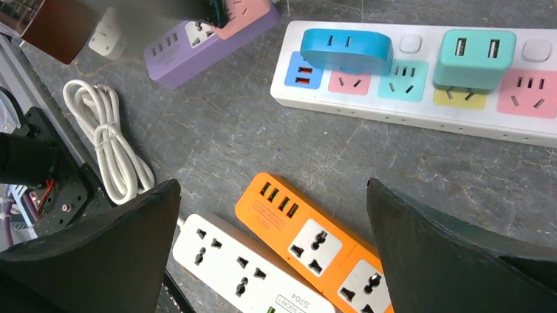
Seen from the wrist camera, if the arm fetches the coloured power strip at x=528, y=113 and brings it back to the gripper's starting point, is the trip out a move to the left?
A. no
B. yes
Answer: A
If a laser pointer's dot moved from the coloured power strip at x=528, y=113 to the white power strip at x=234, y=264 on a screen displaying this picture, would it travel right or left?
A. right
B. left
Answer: B
